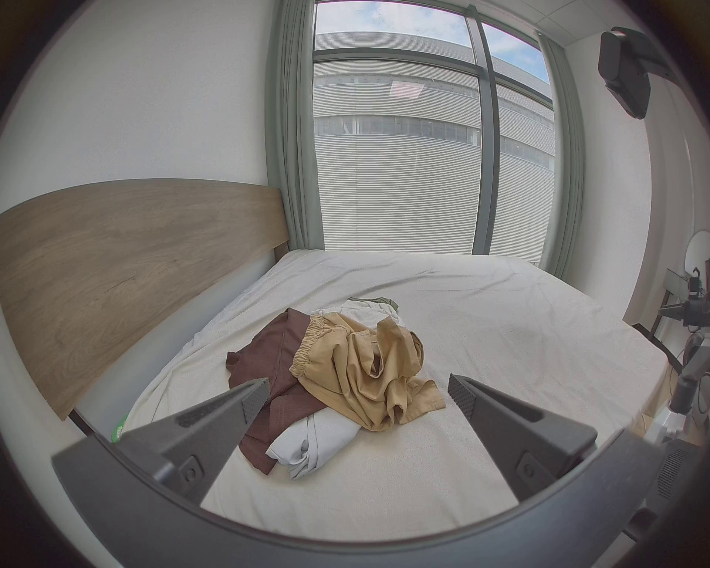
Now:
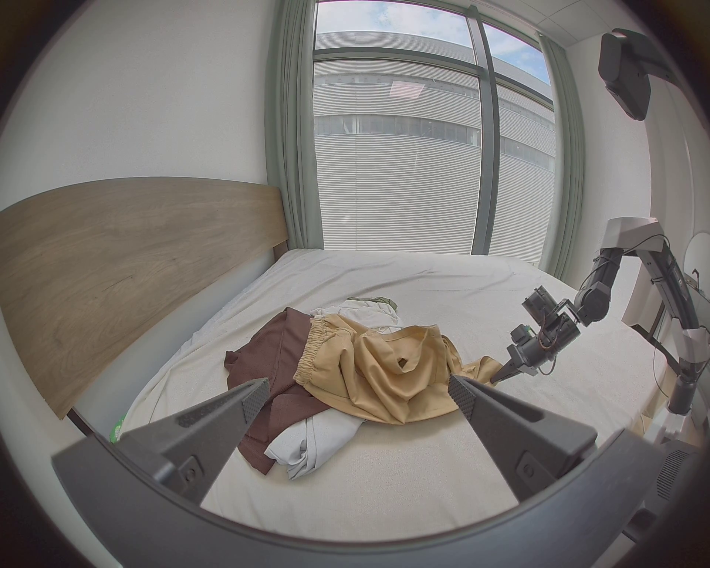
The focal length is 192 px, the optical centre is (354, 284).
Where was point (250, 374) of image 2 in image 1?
[252, 375]
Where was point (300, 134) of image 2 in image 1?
[300, 135]
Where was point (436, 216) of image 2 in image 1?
[437, 216]
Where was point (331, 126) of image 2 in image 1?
[331, 127]
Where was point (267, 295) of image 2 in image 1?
[268, 296]
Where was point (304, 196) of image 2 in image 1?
[304, 197]
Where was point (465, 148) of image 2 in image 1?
[466, 148]
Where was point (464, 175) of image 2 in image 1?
[464, 175]
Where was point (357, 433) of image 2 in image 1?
[358, 433]
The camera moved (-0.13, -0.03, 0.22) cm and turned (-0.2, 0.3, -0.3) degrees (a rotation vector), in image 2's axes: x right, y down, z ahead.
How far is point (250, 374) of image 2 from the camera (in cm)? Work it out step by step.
In image 1: (252, 375)
Lens distortion: too large to triangulate
Depth by eye ≈ 32.4 cm
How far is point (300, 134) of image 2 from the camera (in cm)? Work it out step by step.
In image 1: (300, 135)
Lens distortion: too large to triangulate
Depth by eye ≈ 104.5 cm
